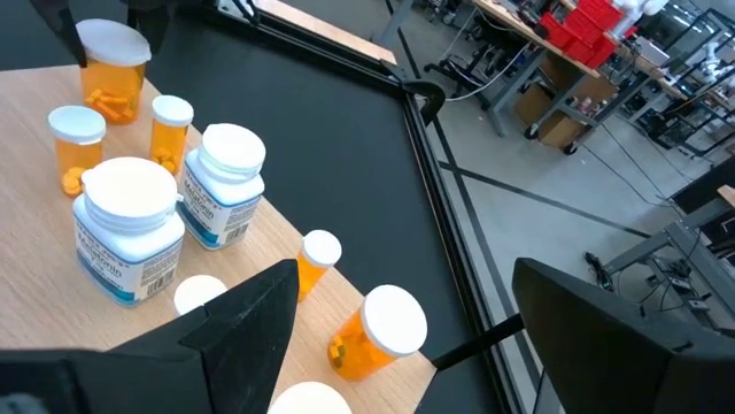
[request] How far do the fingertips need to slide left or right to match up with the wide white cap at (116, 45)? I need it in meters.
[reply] Left by 0.192 meters.
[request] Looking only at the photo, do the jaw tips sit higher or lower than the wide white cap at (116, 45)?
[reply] Lower.
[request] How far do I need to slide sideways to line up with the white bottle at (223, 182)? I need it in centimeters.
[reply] Left by 10.3 centimeters.
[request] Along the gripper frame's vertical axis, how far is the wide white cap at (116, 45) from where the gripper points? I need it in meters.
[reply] Up by 0.072 meters.
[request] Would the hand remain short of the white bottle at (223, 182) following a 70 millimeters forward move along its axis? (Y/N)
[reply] Y.
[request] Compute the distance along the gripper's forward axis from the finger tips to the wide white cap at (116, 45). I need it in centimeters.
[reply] Approx. 19.0 centimeters.
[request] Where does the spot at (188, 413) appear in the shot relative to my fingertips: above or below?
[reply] Below.
